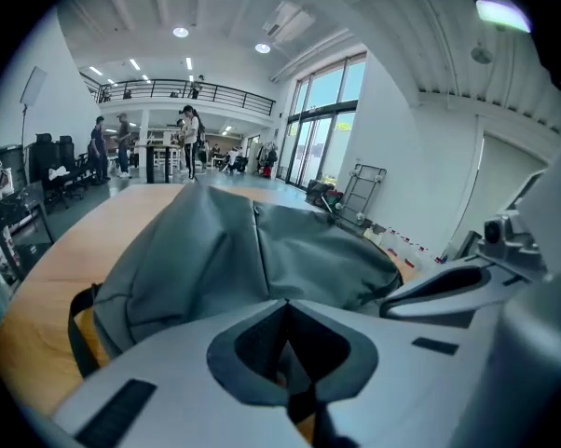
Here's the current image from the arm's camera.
hall pixel - 189,139
